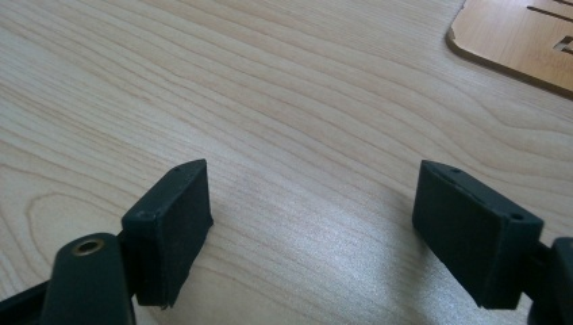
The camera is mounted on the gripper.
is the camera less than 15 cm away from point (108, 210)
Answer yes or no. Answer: yes
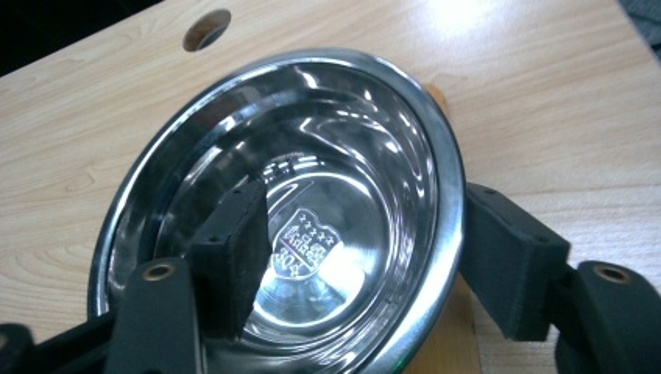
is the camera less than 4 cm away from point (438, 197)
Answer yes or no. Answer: no
